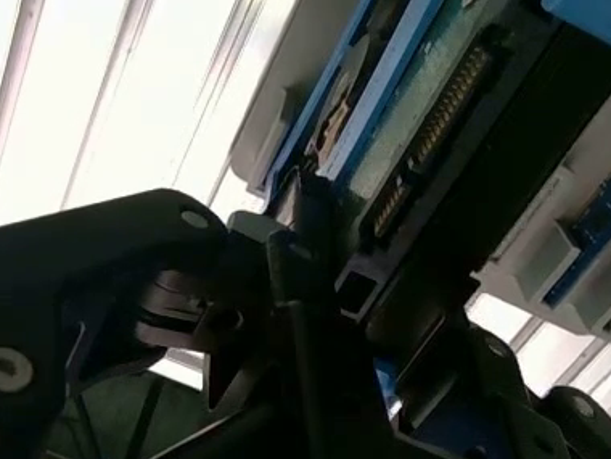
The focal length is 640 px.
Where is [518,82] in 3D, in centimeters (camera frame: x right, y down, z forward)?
(3.3, -2.2, 9.9)

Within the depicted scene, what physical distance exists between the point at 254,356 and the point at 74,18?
223mm

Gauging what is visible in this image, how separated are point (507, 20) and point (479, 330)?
0.191 ft

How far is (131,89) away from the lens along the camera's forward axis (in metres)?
0.287

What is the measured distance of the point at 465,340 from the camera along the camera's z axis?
0.393 feet

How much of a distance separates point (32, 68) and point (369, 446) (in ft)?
0.861

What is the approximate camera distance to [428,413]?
118 millimetres

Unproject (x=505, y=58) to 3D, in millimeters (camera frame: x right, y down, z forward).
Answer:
(31, -26, 99)

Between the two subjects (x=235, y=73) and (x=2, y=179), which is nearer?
(x=235, y=73)

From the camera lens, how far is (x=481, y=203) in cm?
10.8

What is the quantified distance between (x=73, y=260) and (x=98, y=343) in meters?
0.017

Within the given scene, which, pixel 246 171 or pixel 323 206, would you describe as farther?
pixel 246 171

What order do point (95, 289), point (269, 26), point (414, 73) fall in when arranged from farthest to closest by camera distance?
point (269, 26)
point (414, 73)
point (95, 289)

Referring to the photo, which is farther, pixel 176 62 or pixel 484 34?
pixel 176 62

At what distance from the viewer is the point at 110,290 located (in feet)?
0.307

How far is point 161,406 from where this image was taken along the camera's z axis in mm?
1411

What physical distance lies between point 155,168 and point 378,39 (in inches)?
6.10

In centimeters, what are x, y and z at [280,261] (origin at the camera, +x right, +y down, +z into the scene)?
(-0.4, 0.6, 11.1)

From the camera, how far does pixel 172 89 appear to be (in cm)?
28.6

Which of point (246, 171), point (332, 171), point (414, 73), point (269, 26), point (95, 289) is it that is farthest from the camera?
point (246, 171)

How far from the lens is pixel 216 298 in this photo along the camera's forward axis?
0.359ft

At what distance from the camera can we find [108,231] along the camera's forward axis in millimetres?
97

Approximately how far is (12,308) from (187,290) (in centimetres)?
3.4
